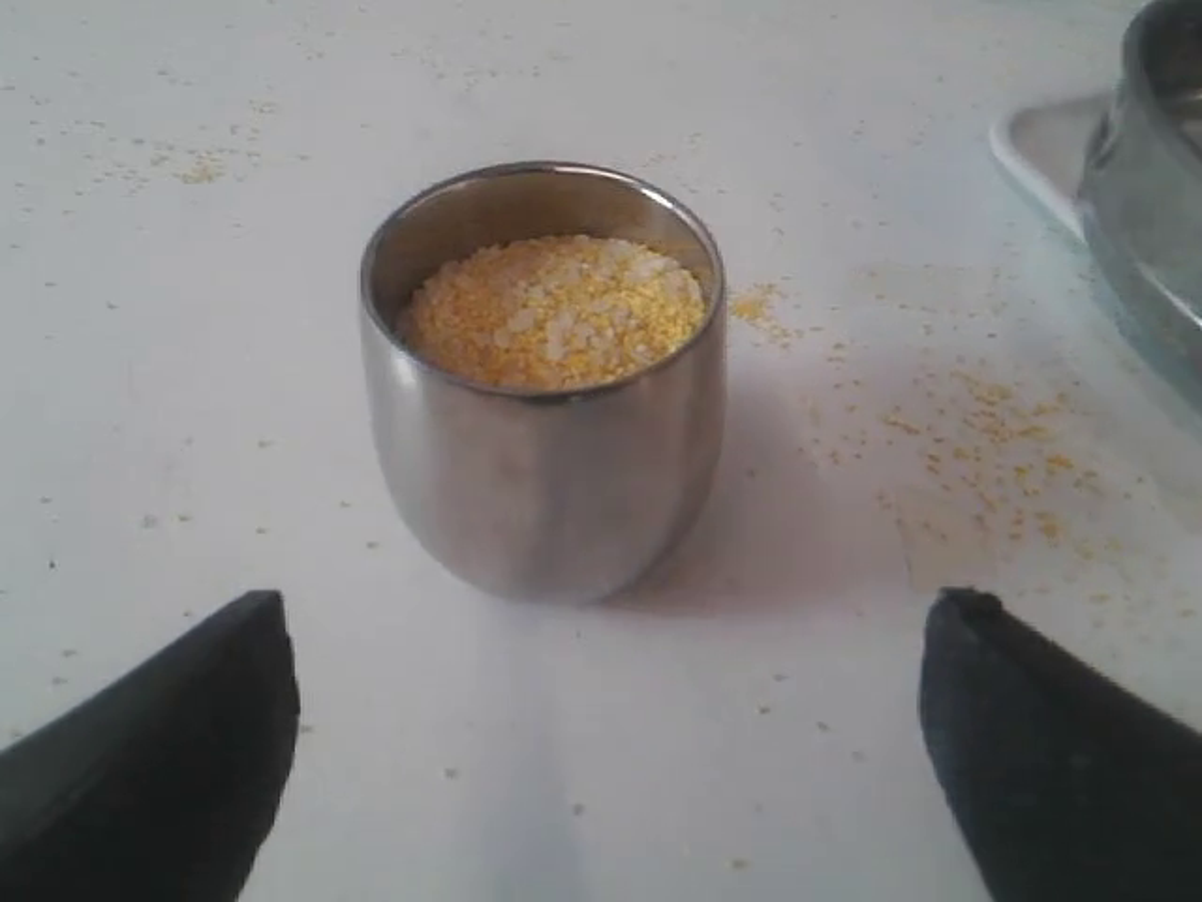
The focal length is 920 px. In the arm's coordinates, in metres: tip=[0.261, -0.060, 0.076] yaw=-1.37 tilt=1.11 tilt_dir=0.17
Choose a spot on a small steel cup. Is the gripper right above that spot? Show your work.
Small steel cup: at (545, 497)
Where the gripper would land: (582, 845)
Error right in the image ≈ -0.010 m
Error up in the image ≈ 0.040 m
Image right, in the arm's axes = (cos(yaw), sin(yaw)) = (cos(-1.37), sin(-1.37)) = (0.199, -0.980)
Image up, in the arm's axes = (-sin(yaw), cos(yaw)) = (0.980, 0.199)
Move = error right × image right + error up × image up = -0.010 × (0.199, -0.980) + 0.040 × (0.980, 0.199) = (0.037, 0.018) m
Target = tip + move = (0.261, -0.060) + (0.037, 0.018) = (0.298, -0.042) m
Distance to move = √(0.037² + 0.018²) = 0.041 m
Lined up (within 0.02 m)? 0.041 ≥ 0.02, so no
